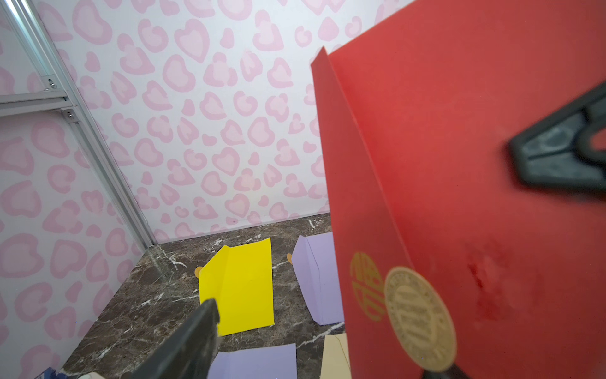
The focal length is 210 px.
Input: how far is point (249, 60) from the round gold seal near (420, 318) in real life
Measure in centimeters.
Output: 53.8 centimeters or so.
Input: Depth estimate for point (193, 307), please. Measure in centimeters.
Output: Looks like 42.4 centimeters.
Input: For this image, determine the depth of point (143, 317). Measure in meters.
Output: Its depth is about 0.423 meters.
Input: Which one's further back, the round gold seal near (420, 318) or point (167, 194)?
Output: Looks like point (167, 194).
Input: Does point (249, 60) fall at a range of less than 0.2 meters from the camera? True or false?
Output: false
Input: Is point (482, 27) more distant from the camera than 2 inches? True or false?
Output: true
